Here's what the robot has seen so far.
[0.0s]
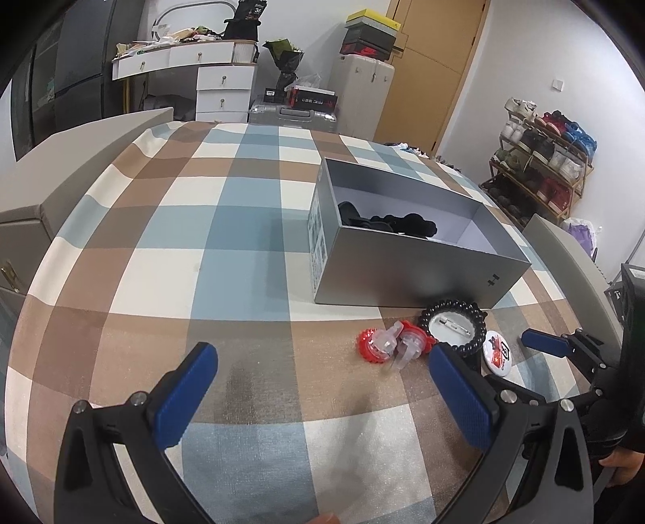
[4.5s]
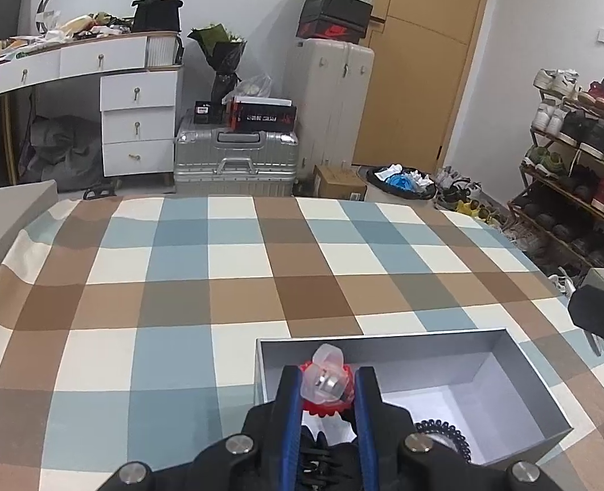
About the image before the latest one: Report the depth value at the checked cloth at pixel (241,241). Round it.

Roughly 8 inches

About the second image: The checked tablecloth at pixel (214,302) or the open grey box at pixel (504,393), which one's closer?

The open grey box

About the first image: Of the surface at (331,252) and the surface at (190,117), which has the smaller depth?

The surface at (331,252)

